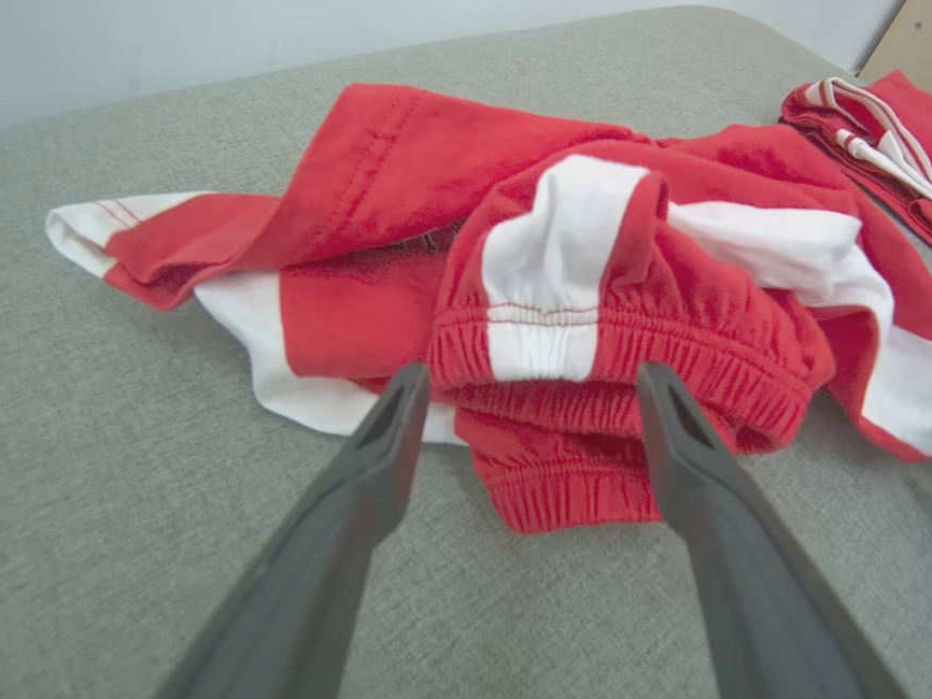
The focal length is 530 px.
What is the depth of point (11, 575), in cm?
11.9
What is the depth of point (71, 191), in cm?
20.1
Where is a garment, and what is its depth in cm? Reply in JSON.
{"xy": [532, 251], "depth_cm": 10.7}
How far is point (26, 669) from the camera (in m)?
0.109
